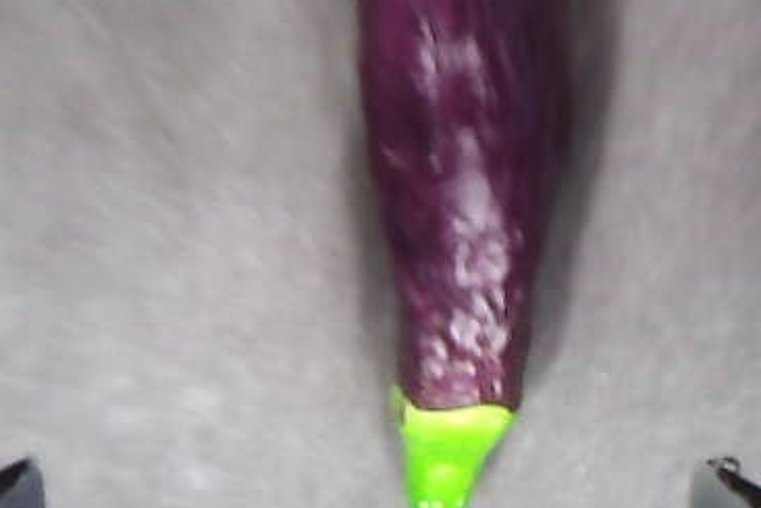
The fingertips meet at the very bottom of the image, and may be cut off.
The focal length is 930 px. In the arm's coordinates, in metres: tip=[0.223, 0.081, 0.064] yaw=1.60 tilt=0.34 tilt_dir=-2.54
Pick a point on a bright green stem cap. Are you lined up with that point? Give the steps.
Bright green stem cap: at (448, 442)
Spot straight below the gripper: (412, 433)
Gap right in the image ≈ 0.006 m
Gap up in the image ≈ -0.001 m
Image right, in the arm's axes = (cos(yaw), sin(yaw)) = (cos(1.60), sin(1.60)) = (-0.029, 1.000)
Image up, in the arm's axes = (-sin(yaw), cos(yaw)) = (-1.000, -0.029)
Move = gap right × image right + gap up × image up = 0.006 × (-0.029, 1.000) + (-0.001) × (-1.000, -0.029) = (0.001, 0.006) m
Target = tip + move = (0.223, 0.081) + (0.001, 0.006) = (0.224, 0.087) m
Distance to move = √(0.001² + 0.006²) = 0.006 m
Lined up (within 0.02 m)? 0.006 < 0.02, so yes
